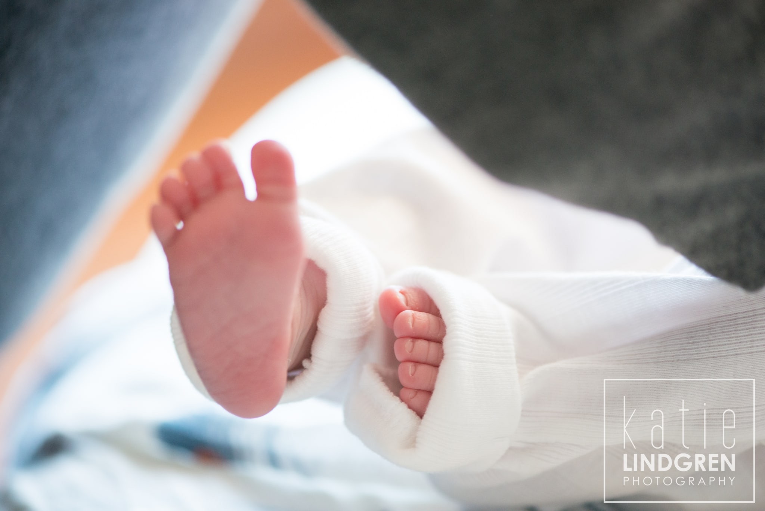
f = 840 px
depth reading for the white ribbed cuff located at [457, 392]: 220 millimeters
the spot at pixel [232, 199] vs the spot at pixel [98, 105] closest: the spot at pixel [232, 199]
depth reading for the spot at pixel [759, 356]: 216 millimeters
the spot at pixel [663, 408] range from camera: 226 millimeters
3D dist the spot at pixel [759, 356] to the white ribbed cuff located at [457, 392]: 78 millimeters
